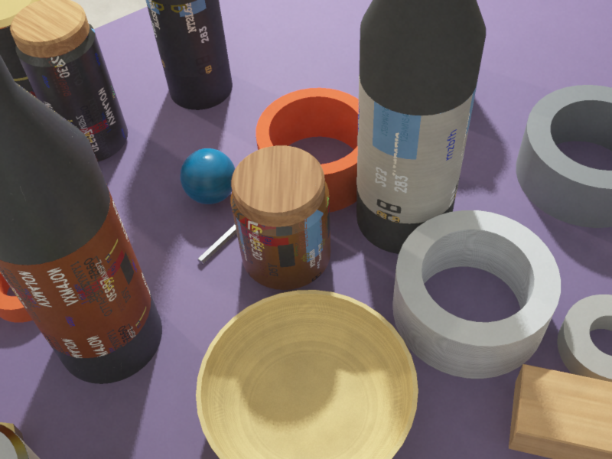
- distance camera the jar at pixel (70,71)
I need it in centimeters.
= 56.1
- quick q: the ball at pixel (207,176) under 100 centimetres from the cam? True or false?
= true
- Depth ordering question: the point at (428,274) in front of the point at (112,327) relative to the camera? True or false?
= false
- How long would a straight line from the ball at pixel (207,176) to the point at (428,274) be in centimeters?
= 18.7
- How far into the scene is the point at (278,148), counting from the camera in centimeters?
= 51.9
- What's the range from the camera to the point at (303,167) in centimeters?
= 50.7
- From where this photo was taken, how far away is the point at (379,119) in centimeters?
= 47.1
